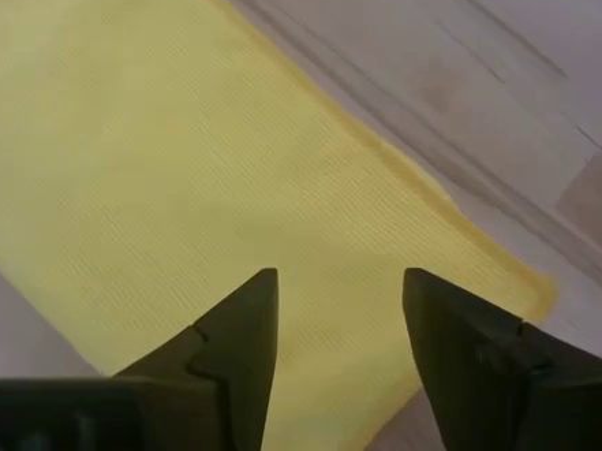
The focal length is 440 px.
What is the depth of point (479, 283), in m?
0.184
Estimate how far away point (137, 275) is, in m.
0.190
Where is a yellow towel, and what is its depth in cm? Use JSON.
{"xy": [141, 161], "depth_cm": 19.7}
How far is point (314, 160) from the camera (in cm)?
19.5
